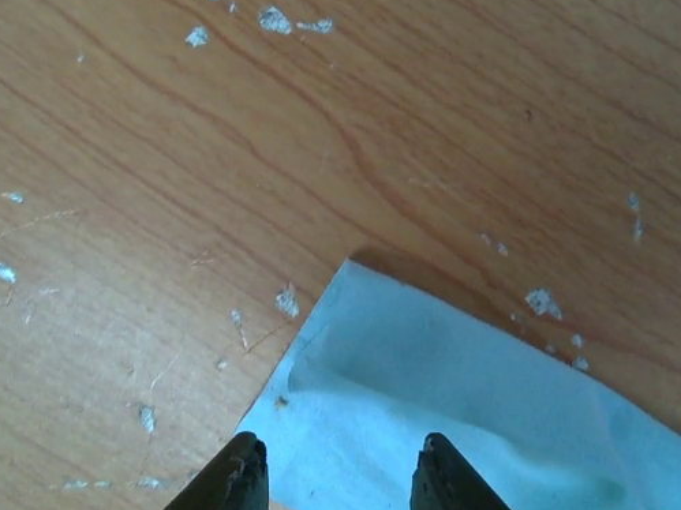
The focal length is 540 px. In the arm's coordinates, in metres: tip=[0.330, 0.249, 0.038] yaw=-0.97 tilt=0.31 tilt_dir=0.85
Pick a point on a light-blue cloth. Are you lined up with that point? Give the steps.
Light-blue cloth: pixel (385, 366)
Going straight down, the gripper lands at: (347, 408)
Offset right in the picture ≈ 0.008 m
Offset up in the picture ≈ 0.010 m
Picture right, in the arm's axes = (cos(yaw), sin(yaw)) = (cos(-0.97), sin(-0.97)) = (0.565, -0.825)
Picture up, in the arm's axes = (-sin(yaw), cos(yaw)) = (0.825, 0.565)
Move = offset right · picture right + offset up · picture up = 0.008 · (0.565, -0.825) + 0.010 · (0.825, 0.565) = (0.013, -0.001) m
Target = tip + move = (0.330, 0.249) + (0.013, -0.001) = (0.343, 0.248) m
Length of the move = √(0.013² + (-0.001)²) = 0.013 m
Lined up (within 0.02 m)? 0.013 < 0.02, so yes
